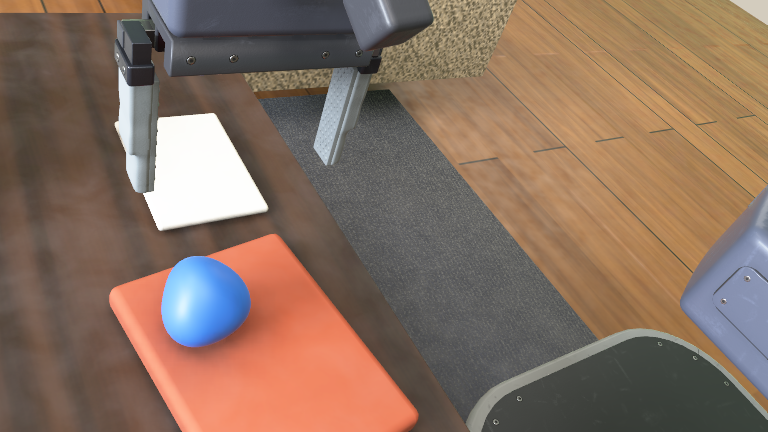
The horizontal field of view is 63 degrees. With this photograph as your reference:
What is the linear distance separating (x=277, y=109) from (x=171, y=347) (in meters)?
1.042

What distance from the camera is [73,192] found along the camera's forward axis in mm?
583

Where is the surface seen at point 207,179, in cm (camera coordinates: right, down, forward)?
(-17.9, -3.7, 63.5)

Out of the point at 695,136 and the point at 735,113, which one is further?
the point at 735,113

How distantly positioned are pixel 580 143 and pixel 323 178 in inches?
32.92

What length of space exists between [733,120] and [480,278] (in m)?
1.496

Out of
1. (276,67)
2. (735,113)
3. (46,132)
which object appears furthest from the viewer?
(735,113)

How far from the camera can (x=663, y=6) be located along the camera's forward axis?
2928 mm

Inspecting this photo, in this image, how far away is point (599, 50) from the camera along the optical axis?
7.608 feet

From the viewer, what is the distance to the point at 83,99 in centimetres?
67.9

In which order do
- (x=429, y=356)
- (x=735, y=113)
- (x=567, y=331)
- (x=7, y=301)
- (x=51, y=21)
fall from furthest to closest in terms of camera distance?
(x=735, y=113) > (x=567, y=331) > (x=429, y=356) > (x=51, y=21) > (x=7, y=301)

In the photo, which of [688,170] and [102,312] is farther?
[688,170]

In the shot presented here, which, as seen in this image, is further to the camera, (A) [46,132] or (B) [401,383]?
(A) [46,132]

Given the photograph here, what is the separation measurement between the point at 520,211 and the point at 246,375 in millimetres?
1093

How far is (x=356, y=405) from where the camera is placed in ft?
1.586

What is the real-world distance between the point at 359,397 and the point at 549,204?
1.134 meters

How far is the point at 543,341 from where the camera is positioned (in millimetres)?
1175

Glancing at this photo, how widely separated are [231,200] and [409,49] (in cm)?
85.8

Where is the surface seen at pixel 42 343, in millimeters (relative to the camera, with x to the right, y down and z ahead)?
(-257, 96, 472)

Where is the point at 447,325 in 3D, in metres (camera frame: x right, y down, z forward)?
(0.115, 0.198, 1.135)

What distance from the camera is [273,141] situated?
721 millimetres

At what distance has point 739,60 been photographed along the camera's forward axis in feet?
8.836

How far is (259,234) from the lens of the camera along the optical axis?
613 millimetres
